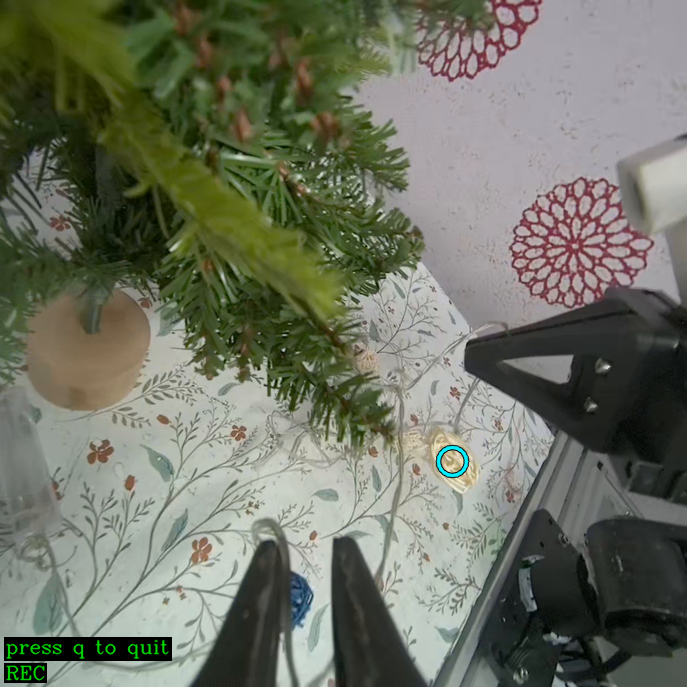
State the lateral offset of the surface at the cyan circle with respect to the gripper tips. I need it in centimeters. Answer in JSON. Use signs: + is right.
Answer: {"right_cm": 15.4}
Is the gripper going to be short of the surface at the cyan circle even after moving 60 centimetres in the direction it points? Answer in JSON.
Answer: {"answer": false}
